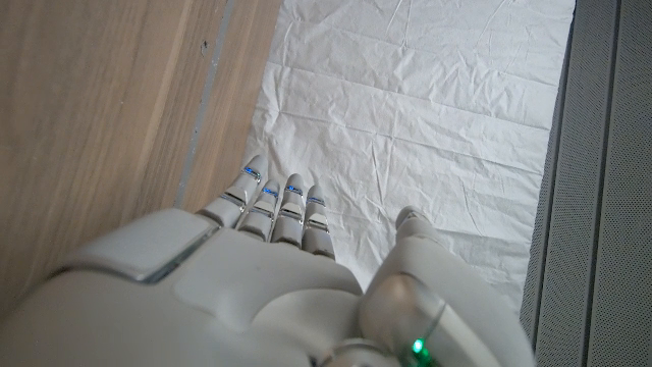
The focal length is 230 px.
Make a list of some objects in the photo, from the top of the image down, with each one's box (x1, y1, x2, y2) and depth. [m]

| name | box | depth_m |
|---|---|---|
| white wrinkled cloth | [244, 0, 575, 313] | 0.616 |
| gray perforated panel | [536, 0, 617, 366] | 1.093 |

